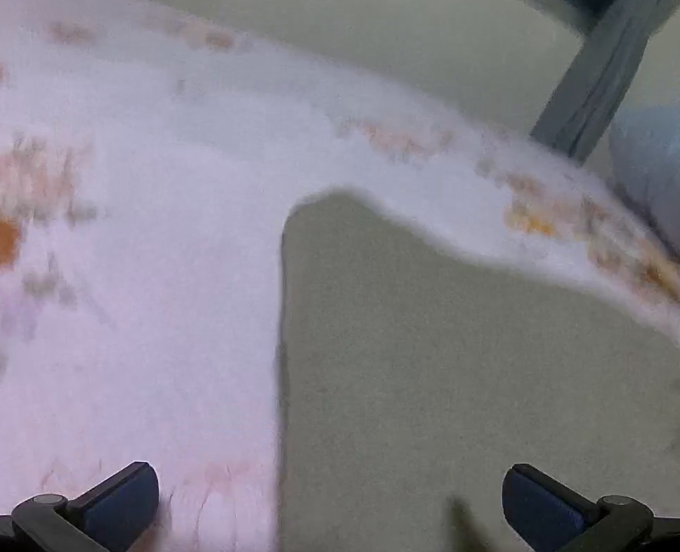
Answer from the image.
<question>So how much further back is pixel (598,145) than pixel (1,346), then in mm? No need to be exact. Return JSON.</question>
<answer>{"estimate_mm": 1455}</answer>
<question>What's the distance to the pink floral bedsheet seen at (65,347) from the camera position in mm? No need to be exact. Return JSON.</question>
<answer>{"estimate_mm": 217}</answer>
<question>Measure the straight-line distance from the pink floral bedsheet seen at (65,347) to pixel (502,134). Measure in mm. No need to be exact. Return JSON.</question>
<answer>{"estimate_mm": 1066}</answer>
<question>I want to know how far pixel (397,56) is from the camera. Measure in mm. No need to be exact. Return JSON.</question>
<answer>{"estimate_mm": 1567}</answer>
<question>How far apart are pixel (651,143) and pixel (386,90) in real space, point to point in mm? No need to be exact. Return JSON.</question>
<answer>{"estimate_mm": 652}</answer>
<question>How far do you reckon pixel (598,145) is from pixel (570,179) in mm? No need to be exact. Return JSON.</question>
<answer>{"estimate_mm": 784}</answer>
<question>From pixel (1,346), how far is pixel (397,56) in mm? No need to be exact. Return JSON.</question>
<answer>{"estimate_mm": 1583}</answer>
